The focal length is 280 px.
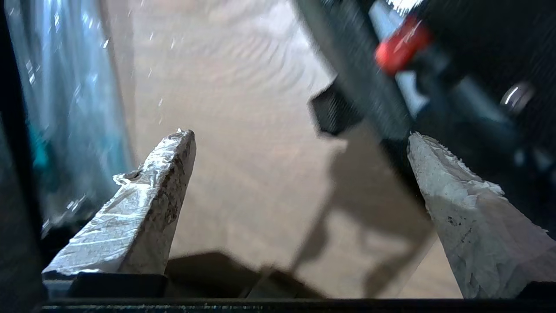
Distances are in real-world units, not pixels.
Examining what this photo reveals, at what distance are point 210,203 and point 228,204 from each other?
36mm

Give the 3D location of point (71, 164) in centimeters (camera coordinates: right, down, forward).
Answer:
(-33.2, 1.1, 44.6)

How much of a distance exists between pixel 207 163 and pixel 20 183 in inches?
11.85

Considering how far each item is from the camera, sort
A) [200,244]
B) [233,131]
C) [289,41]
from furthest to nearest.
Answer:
[200,244], [233,131], [289,41]

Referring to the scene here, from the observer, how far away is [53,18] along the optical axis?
0.383m

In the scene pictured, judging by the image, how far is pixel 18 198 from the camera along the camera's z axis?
1.440ft

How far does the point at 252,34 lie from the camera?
30.9 centimetres

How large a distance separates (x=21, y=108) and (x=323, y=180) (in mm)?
439

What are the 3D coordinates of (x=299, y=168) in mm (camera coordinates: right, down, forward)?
(25, 13, 342)

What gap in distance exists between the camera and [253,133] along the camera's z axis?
354 mm

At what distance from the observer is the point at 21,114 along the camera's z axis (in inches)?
15.87

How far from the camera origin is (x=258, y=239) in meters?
0.416

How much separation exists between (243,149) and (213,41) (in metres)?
0.136

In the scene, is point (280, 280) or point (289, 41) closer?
point (289, 41)

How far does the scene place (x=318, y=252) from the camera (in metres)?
0.375

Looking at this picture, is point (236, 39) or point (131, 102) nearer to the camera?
point (236, 39)

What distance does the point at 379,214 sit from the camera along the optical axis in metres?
0.317
